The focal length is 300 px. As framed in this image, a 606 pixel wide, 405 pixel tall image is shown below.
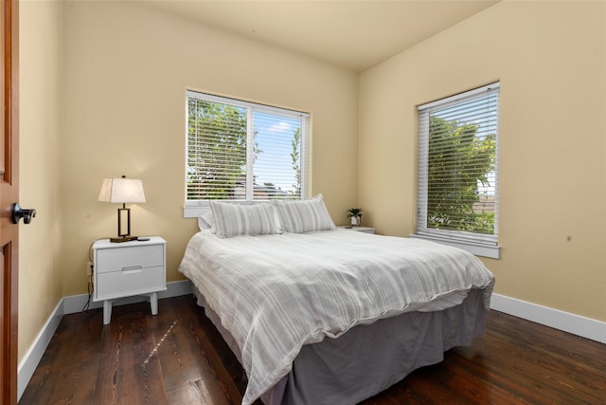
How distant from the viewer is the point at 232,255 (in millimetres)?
1962

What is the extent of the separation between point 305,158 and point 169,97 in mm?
1769

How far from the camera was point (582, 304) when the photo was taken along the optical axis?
7.64ft

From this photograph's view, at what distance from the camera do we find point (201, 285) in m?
2.24

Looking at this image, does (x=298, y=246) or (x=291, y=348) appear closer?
(x=291, y=348)

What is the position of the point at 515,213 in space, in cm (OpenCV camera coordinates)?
(192, 10, 274)

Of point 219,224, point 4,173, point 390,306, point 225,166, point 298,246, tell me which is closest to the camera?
point 4,173

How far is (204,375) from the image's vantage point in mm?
1756

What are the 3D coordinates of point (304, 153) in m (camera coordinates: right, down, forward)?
(0.02, -0.66, 4.07)

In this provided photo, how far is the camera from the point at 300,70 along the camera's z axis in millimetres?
3902

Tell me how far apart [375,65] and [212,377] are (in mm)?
4070

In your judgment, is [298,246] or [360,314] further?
[298,246]

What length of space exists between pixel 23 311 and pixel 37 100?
1263mm

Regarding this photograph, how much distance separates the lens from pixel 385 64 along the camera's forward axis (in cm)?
402

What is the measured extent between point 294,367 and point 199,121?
2.77 m

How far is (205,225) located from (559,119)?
3.28m

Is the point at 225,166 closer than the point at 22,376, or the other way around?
the point at 22,376

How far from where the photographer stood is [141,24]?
2.95m

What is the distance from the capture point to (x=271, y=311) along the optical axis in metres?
1.32

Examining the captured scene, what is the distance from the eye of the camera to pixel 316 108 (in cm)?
406

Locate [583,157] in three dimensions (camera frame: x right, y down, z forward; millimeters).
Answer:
(2149, -341, 2330)

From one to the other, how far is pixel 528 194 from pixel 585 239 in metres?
0.51

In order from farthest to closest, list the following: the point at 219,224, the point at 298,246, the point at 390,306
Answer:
1. the point at 219,224
2. the point at 298,246
3. the point at 390,306
